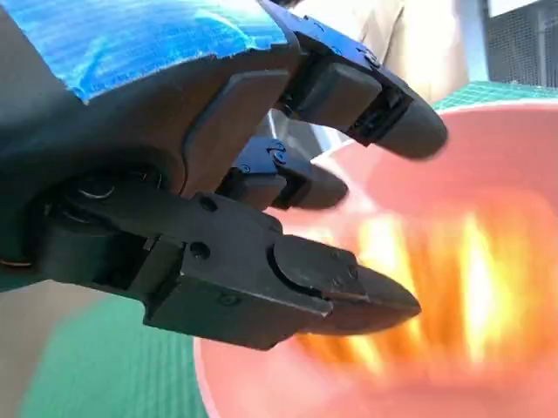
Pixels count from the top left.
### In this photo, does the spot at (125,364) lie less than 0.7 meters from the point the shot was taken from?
yes

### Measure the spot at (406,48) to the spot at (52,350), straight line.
approximately 1960 millimeters

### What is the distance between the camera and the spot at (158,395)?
approximately 254 millimeters

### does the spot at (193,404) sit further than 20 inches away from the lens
no

